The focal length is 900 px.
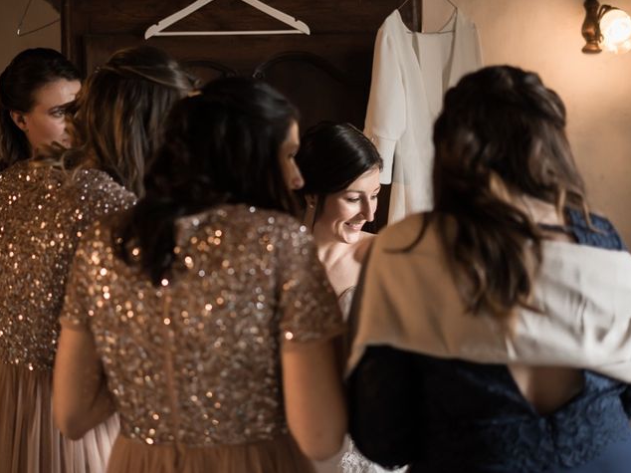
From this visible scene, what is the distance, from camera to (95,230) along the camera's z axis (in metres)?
1.33

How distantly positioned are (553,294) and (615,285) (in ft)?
0.39

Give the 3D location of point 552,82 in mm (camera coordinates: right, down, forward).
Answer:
(907, -589, 3450)

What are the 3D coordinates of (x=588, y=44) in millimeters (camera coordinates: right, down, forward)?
(1026, -721, 3391)

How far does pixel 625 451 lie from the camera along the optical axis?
1.36 meters

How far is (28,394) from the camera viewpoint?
1861mm

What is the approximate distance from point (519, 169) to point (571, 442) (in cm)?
40

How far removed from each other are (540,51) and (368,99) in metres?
0.68

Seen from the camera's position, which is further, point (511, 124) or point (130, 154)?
point (130, 154)

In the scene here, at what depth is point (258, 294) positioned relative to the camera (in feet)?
4.07

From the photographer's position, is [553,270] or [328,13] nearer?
[553,270]

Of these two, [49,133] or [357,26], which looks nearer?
[49,133]

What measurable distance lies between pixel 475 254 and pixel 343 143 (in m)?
1.33

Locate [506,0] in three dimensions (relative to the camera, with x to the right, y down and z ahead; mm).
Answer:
(730, -903, 3459)

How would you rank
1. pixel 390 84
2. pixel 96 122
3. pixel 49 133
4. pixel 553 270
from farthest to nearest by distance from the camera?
pixel 390 84 → pixel 49 133 → pixel 96 122 → pixel 553 270

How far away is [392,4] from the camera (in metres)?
3.38

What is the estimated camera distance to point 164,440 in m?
1.36

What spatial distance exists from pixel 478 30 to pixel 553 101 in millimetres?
2280

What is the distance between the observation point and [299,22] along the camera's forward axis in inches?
132

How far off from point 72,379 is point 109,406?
0.36 ft

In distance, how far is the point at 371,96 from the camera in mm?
3283

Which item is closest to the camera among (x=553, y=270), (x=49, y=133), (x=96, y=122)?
(x=553, y=270)

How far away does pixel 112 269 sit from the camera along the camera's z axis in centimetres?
130
